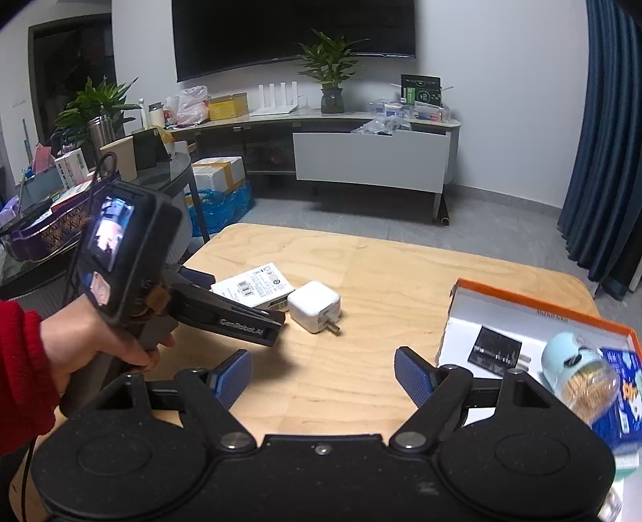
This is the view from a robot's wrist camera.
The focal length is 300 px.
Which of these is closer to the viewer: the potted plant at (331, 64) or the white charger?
the white charger
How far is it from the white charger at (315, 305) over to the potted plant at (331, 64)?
115.9 centimeters
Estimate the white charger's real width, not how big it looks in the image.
4.8 centimeters
